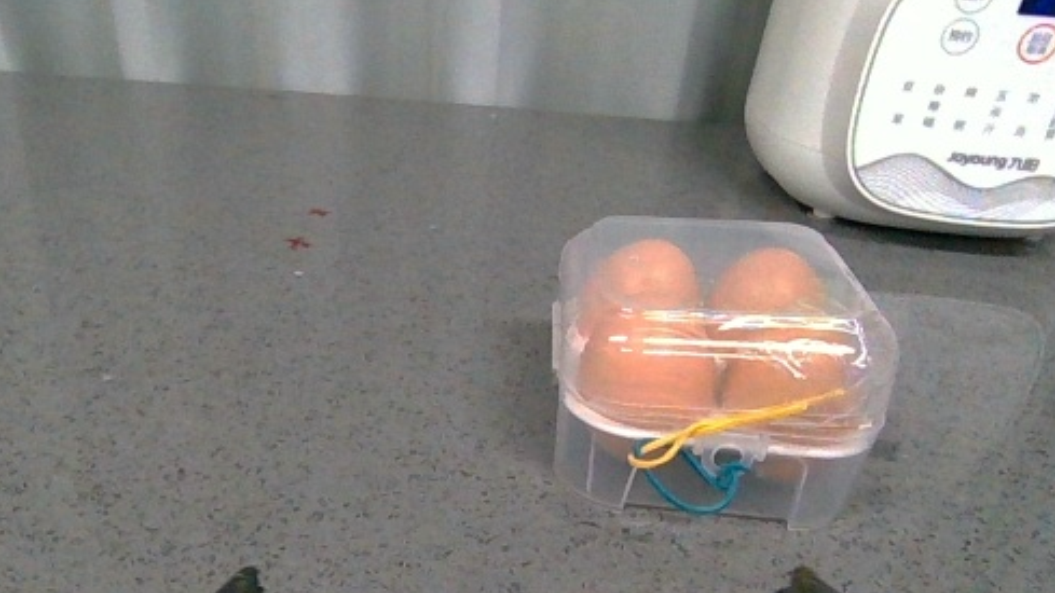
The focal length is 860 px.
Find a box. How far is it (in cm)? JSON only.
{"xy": [728, 361], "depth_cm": 24.9}
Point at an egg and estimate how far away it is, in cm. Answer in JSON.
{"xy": [646, 374], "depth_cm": 24.9}
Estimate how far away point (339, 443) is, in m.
0.292
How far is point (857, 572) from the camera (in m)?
0.250
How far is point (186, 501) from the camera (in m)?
0.261
